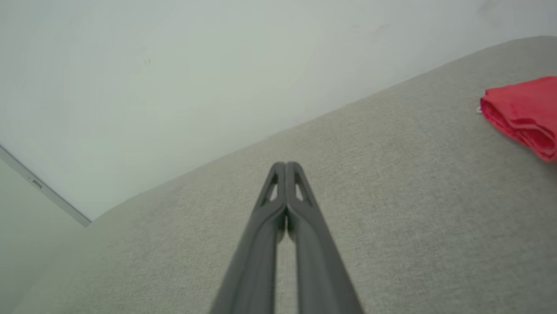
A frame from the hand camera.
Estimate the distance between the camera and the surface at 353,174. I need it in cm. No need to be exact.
28 cm.
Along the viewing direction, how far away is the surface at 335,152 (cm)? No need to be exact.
33 cm.
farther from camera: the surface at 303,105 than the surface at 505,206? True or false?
True.
